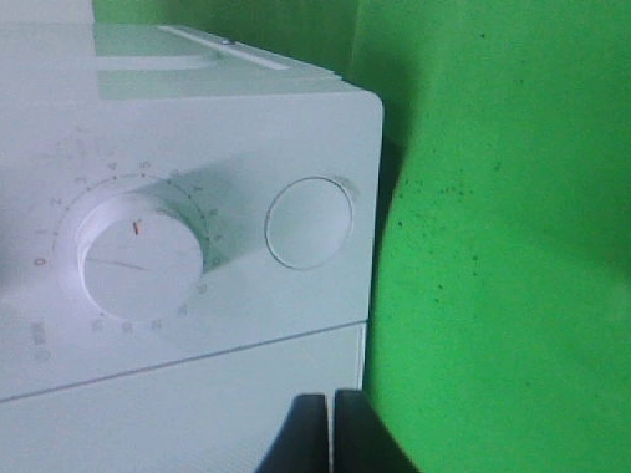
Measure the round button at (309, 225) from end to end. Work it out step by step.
Physical size ≈ 3.4 cm
Edges: (309, 178), (309, 268)
Size in the image = 268 − 178 = 90 px
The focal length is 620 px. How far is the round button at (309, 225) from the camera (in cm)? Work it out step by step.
Depth = focal length × physical size / size in the image = 620 × 3.4 / 90 = 23.4 cm
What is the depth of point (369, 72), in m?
0.25
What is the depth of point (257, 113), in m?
0.20
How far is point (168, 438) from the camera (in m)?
0.24
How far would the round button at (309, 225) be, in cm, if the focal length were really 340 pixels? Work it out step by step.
Depth = focal length × physical size / size in the image = 340 × 3.4 / 90 = 12.8 cm
